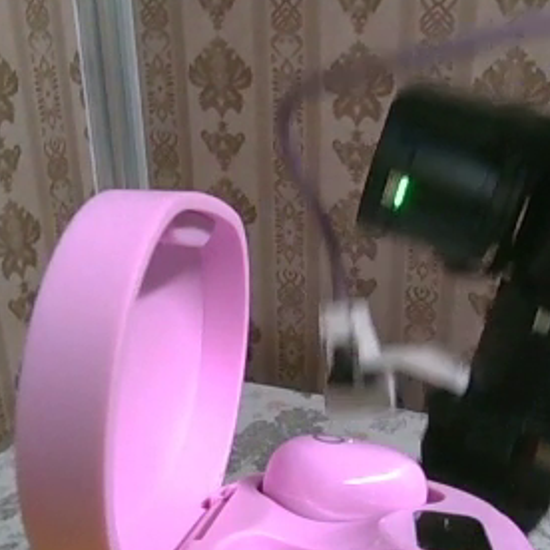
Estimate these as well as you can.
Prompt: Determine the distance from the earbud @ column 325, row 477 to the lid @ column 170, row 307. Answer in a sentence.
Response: The distance from the earbud @ column 325, row 477 to the lid @ column 170, row 307 is 2.8 centimeters.

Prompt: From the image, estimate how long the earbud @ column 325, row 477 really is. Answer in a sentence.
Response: The estimate for the length of the earbud @ column 325, row 477 is 2.0 centimeters.

